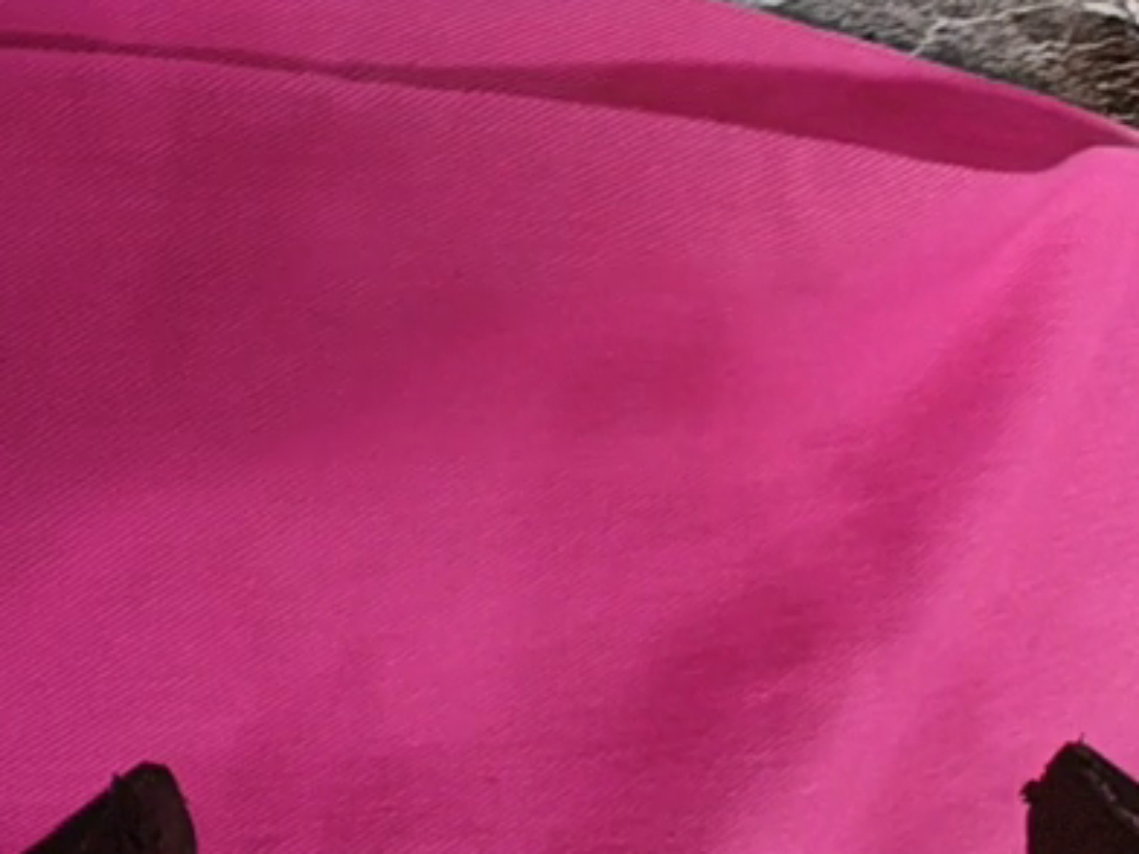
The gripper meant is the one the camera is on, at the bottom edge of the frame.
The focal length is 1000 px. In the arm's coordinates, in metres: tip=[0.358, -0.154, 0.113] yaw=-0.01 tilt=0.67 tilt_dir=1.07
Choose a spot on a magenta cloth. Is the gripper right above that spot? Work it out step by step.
Magenta cloth: at (600, 440)
Going straight down, the gripper lands at: (444, 663)
Gap right in the image ≈ 0.030 m
Gap up in the image ≈ 0.041 m
Image right, in the arm's axes = (cos(yaw), sin(yaw)) = (cos(-0.01), sin(-0.01)) = (1.000, -0.010)
Image up, in the arm's axes = (-sin(yaw), cos(yaw)) = (0.010, 1.000)
Move = gap right × image right + gap up × image up = 0.030 × (1.000, -0.010) + 0.041 × (0.010, 1.000) = (0.030, 0.041) m
Goal = tip + move = (0.358, -0.154) + (0.030, 0.041) = (0.388, -0.113) m
Length of the move = √(0.030² + 0.041²) = 0.051 m
Lined up (within 0.02 m)? 0.051 ≥ 0.02, so no
